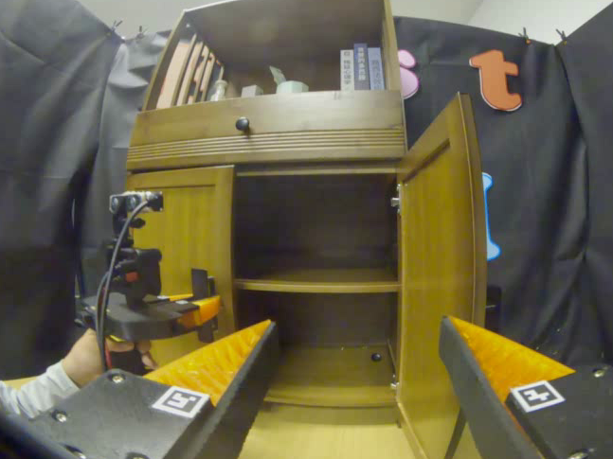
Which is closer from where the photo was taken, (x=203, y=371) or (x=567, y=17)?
(x=203, y=371)

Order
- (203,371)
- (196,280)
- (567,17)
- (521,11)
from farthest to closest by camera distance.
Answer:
1. (521,11)
2. (567,17)
3. (196,280)
4. (203,371)

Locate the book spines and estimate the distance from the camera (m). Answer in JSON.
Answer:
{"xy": [361, 68], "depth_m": 0.673}

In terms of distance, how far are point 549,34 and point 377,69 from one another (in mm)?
1058

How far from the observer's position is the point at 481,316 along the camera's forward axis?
0.587 ft

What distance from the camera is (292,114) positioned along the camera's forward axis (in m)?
0.50

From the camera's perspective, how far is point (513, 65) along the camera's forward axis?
2.491ft

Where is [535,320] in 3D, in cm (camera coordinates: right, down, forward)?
(71.6, 36.5, 74.1)

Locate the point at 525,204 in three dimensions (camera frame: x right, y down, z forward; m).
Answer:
(0.669, -0.071, 0.758)

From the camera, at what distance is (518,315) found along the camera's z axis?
0.76 m

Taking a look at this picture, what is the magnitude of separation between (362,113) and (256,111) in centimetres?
19.3

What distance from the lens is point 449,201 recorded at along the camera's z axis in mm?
234

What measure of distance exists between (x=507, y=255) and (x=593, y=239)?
32.8 centimetres

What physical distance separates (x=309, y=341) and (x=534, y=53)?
1434 millimetres

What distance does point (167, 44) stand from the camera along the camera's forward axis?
1.996 feet

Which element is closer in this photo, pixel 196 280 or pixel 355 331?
pixel 196 280

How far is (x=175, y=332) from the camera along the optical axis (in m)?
0.33

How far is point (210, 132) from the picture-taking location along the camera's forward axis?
0.52m
